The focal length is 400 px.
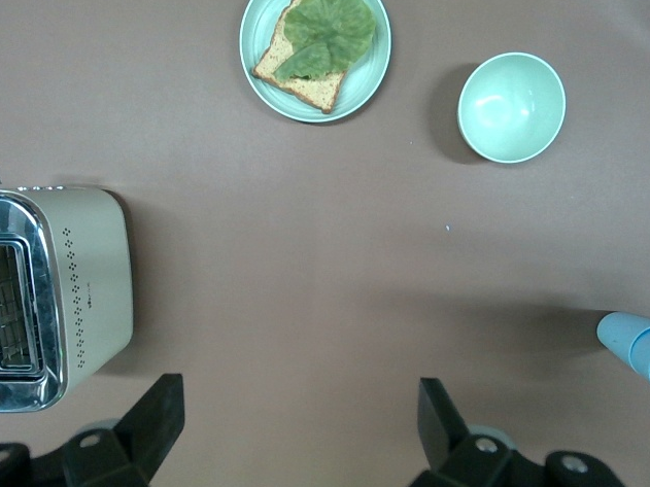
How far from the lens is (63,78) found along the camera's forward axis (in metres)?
0.557

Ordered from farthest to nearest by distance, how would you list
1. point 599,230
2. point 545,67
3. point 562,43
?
point 599,230 > point 562,43 > point 545,67

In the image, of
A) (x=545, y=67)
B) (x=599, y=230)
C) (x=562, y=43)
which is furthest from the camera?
(x=599, y=230)

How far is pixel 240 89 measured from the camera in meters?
0.555

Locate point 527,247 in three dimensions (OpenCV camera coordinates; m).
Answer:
(0.298, 0.006, 0.582)

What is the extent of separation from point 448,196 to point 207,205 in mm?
348

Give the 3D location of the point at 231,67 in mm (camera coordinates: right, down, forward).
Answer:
(-129, -242, 550)

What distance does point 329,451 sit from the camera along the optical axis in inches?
25.21

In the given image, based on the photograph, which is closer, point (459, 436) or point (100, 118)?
point (459, 436)

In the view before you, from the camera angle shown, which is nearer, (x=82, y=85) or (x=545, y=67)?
(x=545, y=67)

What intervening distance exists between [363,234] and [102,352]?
38.6cm

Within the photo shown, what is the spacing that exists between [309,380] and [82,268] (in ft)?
1.166

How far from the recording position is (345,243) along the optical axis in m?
0.586

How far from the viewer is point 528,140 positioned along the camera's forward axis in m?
0.531

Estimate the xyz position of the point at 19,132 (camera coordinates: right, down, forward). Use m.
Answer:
(-0.438, -0.159, 0.570)

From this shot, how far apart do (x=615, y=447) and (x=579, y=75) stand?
22.63 inches

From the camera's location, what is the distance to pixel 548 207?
572 millimetres

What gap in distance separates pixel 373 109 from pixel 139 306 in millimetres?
453

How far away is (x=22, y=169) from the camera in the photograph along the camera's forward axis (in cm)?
57.8

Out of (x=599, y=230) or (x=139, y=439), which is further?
(x=599, y=230)

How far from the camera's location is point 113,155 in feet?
1.879

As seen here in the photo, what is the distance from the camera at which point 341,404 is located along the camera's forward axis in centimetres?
62.7

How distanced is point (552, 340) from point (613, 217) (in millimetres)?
201
